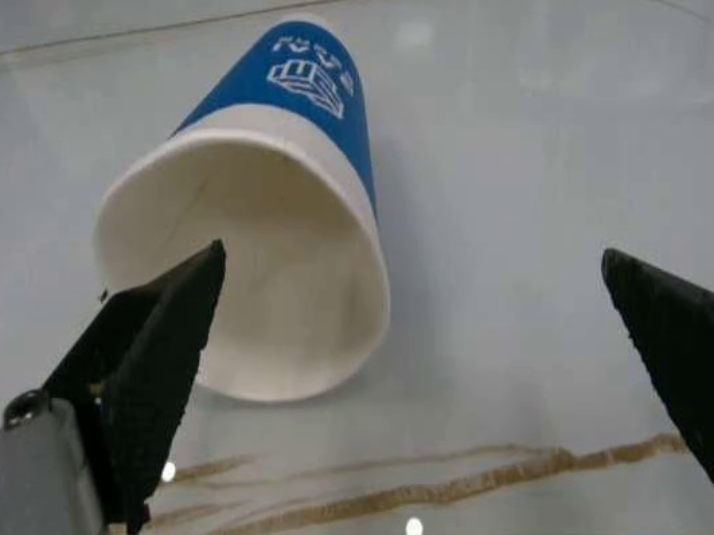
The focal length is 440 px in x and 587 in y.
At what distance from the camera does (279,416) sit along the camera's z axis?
159mm

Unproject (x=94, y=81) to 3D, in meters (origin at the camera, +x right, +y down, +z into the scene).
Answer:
(-0.211, -0.112, 0.347)

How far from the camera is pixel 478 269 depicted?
17.6 cm

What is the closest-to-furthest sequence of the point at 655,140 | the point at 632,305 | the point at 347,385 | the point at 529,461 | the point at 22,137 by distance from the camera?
the point at 632,305 → the point at 529,461 → the point at 347,385 → the point at 655,140 → the point at 22,137

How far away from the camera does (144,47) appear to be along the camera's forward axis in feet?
1.20

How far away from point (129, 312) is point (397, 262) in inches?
4.64

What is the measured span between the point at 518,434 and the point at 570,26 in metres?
0.21

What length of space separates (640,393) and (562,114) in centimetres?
12.0

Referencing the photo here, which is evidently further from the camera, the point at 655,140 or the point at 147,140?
the point at 147,140

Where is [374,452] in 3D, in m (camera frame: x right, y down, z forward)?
(0.006, 0.046, 0.145)

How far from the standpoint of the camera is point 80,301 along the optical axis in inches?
8.34

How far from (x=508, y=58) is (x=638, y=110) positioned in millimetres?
75

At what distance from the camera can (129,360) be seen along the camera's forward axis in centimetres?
7.8

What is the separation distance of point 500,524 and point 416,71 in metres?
0.20

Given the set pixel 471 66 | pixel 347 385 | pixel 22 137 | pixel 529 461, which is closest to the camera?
pixel 529 461

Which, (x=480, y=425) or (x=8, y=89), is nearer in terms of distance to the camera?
(x=480, y=425)

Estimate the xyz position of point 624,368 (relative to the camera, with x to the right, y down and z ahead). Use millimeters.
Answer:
(89, 25, 143)

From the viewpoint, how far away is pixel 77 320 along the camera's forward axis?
205mm

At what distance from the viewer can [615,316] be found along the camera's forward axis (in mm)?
154

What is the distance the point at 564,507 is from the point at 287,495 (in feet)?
0.28

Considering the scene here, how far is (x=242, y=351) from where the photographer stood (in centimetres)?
16.5

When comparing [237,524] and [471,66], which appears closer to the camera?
[237,524]

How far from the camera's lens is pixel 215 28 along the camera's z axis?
359mm
